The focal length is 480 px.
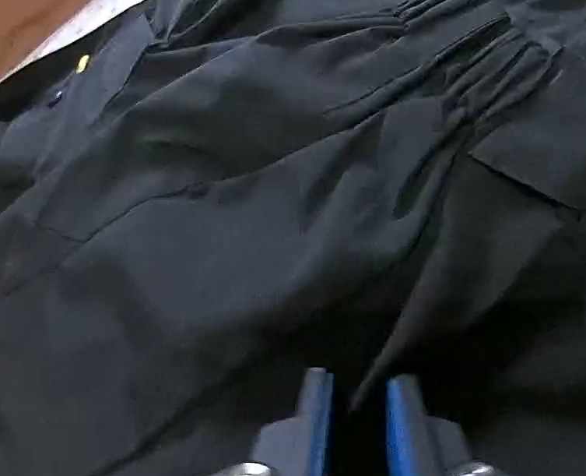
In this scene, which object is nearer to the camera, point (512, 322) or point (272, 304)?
point (512, 322)

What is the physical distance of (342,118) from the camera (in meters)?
0.161

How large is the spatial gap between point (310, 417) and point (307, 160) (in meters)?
0.088

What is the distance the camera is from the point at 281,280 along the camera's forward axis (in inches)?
5.48

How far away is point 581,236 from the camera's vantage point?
0.109 meters

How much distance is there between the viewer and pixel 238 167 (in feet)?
0.573

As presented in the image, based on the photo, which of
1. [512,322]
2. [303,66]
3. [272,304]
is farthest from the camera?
[303,66]

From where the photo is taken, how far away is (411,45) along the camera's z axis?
0.168 meters

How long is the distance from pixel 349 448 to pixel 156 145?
14.8 cm

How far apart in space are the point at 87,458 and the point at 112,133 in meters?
0.147

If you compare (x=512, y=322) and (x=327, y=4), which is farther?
(x=327, y=4)

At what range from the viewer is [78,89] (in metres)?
0.295

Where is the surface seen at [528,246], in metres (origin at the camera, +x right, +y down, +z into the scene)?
(0.060, 0.002, 0.113)

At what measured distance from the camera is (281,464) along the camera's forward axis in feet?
0.268

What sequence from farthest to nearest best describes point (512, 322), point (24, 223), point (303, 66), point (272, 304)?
point (24, 223)
point (303, 66)
point (272, 304)
point (512, 322)

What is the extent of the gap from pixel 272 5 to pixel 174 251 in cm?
14.9

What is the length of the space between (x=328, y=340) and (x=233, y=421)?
0.119ft

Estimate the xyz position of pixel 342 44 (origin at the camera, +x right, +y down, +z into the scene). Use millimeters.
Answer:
(18, -76, 179)

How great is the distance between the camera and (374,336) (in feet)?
0.408

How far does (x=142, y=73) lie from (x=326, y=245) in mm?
174

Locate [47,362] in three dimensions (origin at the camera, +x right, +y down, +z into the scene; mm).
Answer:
(-104, 50, 178)

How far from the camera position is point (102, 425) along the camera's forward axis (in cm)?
15.0
